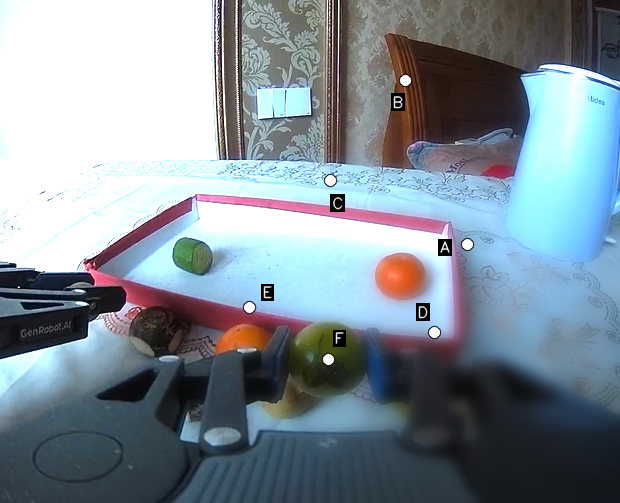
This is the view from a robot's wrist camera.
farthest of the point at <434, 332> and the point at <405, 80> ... The point at <405, 80>.
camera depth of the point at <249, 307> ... 11.5 in.
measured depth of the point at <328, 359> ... 4.7 in.
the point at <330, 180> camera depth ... 23.5 in.
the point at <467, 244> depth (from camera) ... 15.2 in.
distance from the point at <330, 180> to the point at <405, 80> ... 30.1 in.
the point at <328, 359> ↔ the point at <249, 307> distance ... 7.2 in.
